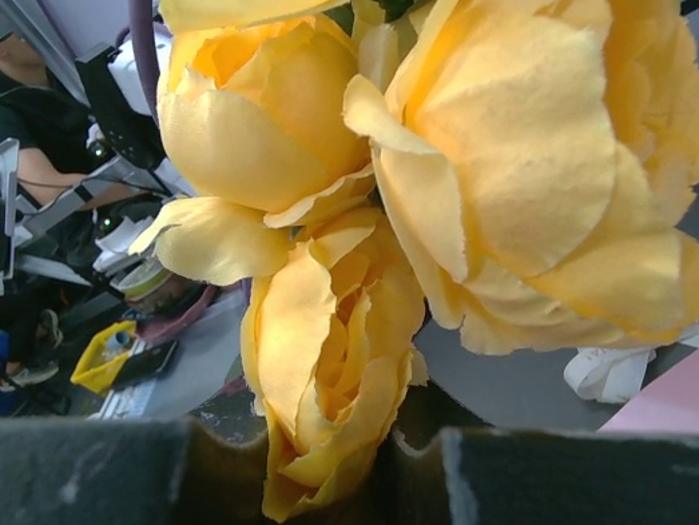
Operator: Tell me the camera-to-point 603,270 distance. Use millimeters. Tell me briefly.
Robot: Point 603,270 sits about 64mm away.
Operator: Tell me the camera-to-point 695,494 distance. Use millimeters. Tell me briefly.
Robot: Point 695,494 sits about 32mm away.
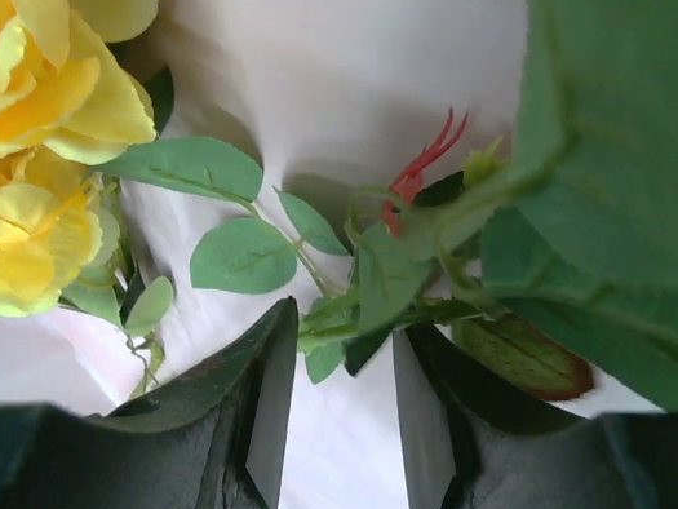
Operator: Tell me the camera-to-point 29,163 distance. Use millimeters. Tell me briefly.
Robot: Point 29,163 sits about 106mm away.
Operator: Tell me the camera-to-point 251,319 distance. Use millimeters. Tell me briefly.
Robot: Point 251,319 sits about 208mm away.
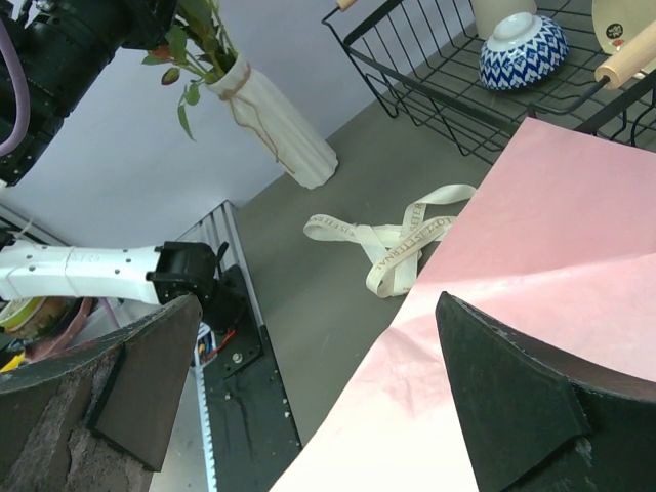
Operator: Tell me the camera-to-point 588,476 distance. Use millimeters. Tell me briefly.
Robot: Point 588,476 sits about 68mm away.
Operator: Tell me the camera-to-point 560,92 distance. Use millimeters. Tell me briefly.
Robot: Point 560,92 sits about 499mm away.
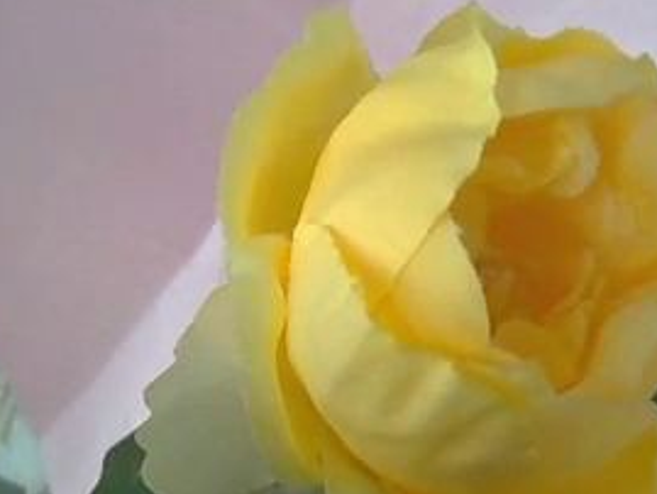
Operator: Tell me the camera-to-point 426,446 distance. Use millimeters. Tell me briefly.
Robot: Point 426,446 sits about 89mm away.
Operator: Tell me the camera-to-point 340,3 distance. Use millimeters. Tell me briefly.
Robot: Point 340,3 sits about 395mm away.
